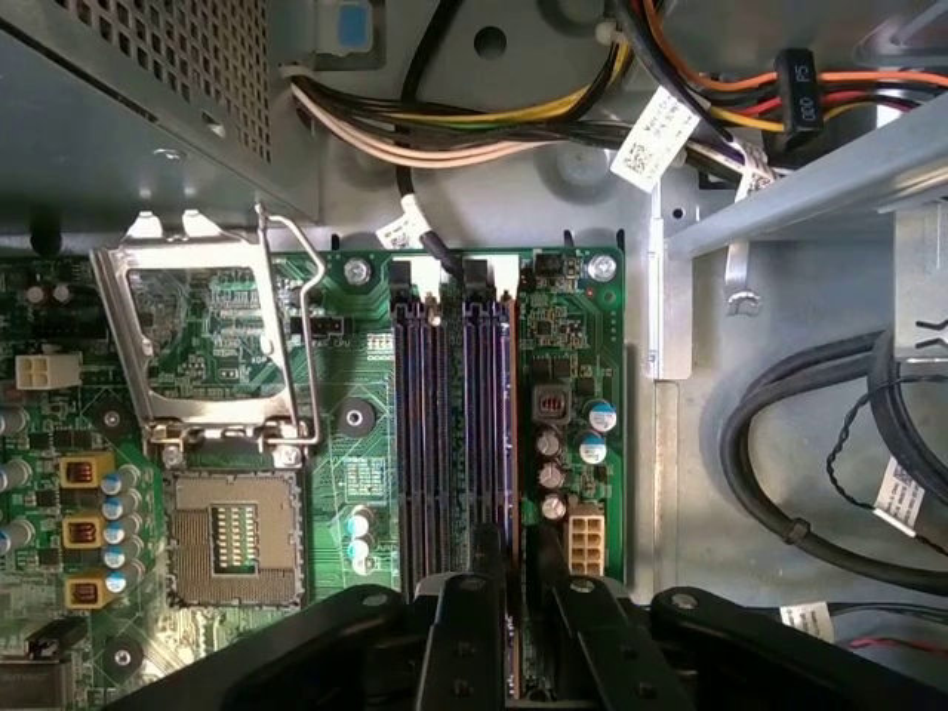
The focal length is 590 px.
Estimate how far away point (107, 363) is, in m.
0.177
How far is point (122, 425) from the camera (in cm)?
17.8
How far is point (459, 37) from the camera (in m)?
0.180
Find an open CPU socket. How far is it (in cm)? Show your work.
Pixel: (230, 533)
Edges: (235, 476), (235, 605)
Span in the image = 605 - 476 = 129 px
Real span ≈ 4.0 cm
Depth = focal length · real span / span in the image = 590 · 4.0 / 129 = 18.3 cm
